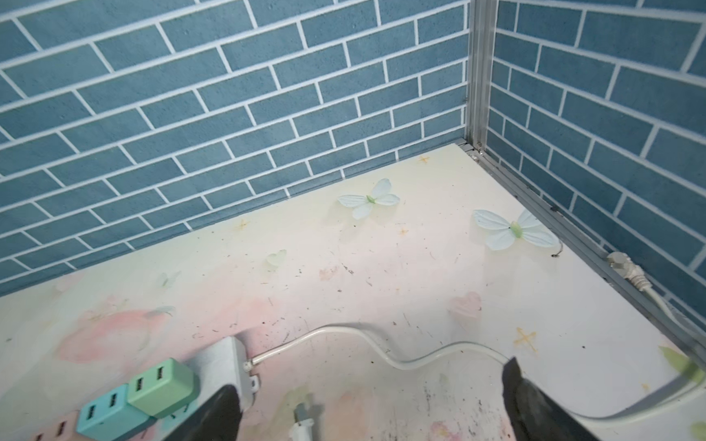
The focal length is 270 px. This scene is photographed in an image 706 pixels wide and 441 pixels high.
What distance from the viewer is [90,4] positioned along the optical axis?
40.2cm

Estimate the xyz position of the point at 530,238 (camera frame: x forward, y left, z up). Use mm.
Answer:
(363, -246, -23)

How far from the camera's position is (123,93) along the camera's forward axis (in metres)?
0.463

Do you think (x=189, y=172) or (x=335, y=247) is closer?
(x=335, y=247)

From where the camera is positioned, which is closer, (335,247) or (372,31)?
(335,247)

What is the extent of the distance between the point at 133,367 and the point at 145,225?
306 millimetres

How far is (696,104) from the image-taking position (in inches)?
9.23

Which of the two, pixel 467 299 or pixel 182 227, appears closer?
pixel 467 299

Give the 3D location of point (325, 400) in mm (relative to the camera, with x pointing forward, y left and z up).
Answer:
(281, 28, -178)

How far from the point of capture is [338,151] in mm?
585

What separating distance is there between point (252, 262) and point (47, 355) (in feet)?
1.043

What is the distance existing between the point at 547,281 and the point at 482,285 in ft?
0.244

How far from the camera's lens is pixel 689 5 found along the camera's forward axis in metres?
0.227

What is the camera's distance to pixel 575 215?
1.339 ft

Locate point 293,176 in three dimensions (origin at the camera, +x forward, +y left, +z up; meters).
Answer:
(0.598, 0.123, 0.083)

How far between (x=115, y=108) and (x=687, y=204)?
0.758m

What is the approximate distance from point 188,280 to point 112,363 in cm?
13.4

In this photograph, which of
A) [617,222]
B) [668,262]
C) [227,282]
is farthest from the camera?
[227,282]

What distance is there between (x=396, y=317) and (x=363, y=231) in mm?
161

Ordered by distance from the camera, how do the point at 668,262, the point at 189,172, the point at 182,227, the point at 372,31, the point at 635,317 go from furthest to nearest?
the point at 182,227
the point at 189,172
the point at 372,31
the point at 668,262
the point at 635,317

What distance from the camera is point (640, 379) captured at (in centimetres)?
22.2

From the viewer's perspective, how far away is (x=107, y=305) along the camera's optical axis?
480 mm

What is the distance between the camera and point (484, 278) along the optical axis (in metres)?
0.336
